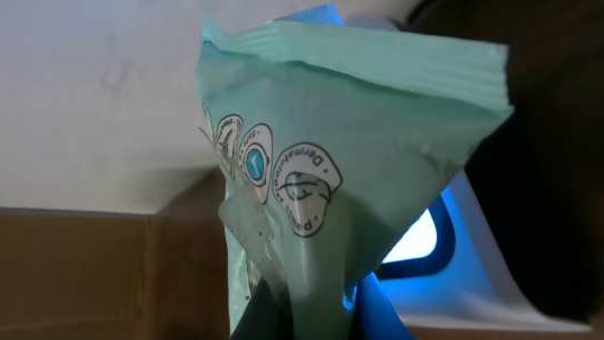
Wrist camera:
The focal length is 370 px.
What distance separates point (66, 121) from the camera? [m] Close to 0.362 m.
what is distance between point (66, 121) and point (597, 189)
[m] 0.417 m or so.
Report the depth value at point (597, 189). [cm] 13.2 cm.
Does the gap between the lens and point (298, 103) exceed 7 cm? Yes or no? Yes
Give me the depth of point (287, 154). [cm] Its depth is about 8.3 cm.
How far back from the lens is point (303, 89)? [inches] 3.6 in or so.
